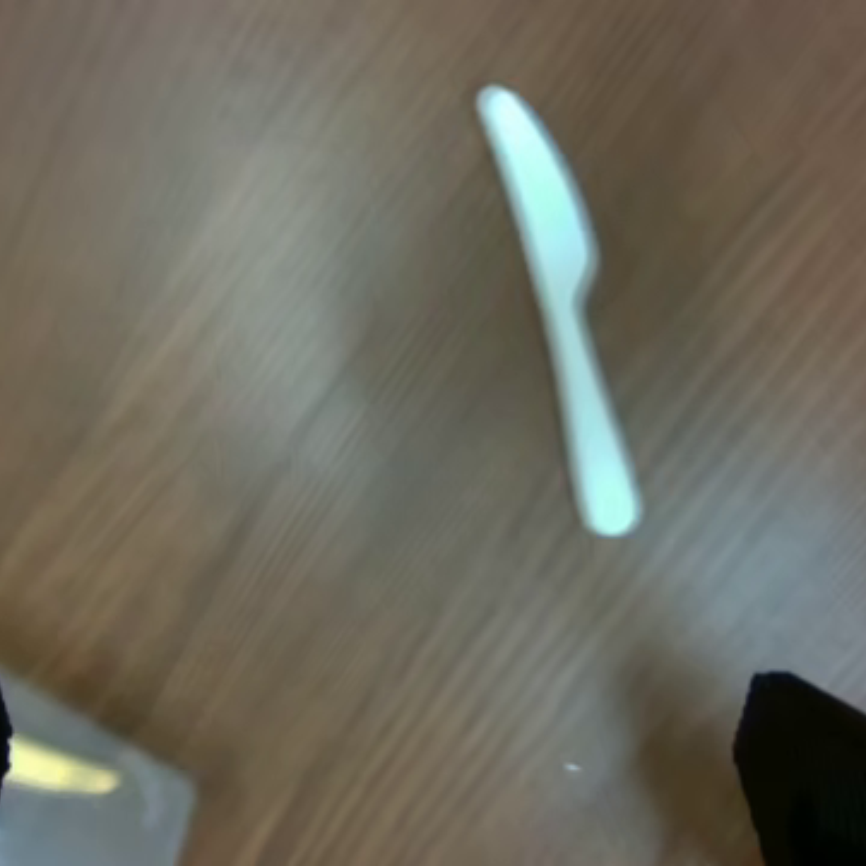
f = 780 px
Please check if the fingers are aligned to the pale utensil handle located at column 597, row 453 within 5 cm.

no

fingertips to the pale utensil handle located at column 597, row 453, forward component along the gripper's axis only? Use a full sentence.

The gripper's remaining advance to be level with the pale utensil handle located at column 597, row 453 is 20.8 cm.

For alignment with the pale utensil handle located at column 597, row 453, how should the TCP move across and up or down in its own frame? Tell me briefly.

It's 9.4 cm right and 6.6 cm down.

